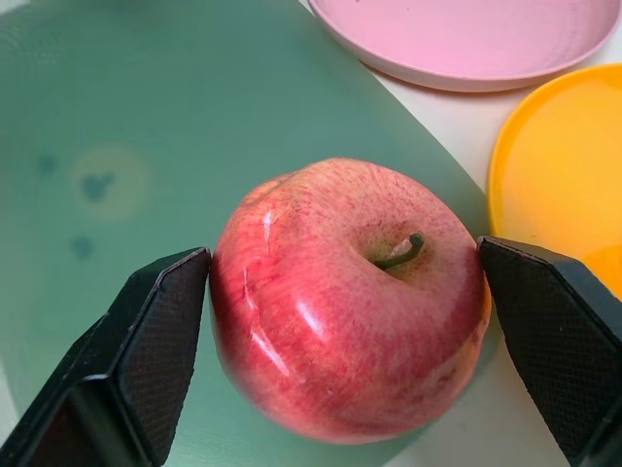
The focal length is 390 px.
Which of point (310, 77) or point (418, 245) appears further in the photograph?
point (310, 77)

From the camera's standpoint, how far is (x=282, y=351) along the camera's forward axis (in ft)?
0.251

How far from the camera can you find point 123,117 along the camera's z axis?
21.3 centimetres

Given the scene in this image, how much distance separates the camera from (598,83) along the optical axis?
22.8 cm

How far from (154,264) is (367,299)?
45 mm

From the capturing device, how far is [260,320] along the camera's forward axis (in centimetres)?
8.0

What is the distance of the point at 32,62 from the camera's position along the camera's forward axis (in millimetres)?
229

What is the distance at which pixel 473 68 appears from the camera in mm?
234

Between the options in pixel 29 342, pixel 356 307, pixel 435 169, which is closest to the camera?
pixel 356 307

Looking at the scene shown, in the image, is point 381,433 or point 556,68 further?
point 556,68

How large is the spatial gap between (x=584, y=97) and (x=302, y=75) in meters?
0.165

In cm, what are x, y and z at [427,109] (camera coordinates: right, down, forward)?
(7.0, -7.1, 22.1)

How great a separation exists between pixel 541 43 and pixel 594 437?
26.4 cm

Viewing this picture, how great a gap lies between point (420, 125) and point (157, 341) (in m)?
0.190

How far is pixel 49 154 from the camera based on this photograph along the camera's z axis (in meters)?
0.202

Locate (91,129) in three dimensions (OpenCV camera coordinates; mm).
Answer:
(-118, -56, 209)

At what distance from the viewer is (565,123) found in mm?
213
